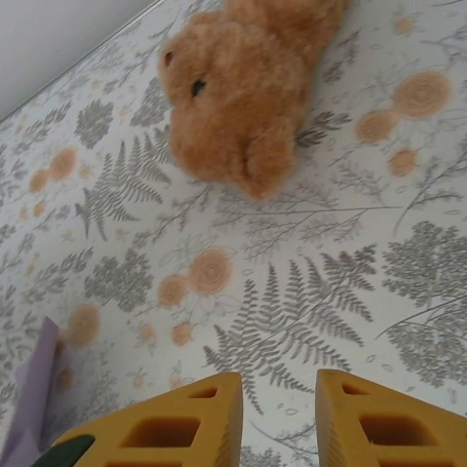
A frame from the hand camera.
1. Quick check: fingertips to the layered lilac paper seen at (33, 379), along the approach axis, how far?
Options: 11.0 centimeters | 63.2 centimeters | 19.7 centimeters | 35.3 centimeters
19.7 centimeters
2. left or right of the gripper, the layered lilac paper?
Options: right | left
left
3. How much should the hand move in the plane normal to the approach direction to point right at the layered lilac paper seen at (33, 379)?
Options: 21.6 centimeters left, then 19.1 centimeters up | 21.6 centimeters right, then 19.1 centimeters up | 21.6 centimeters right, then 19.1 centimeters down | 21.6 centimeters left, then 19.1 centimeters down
21.6 centimeters left, then 19.1 centimeters down
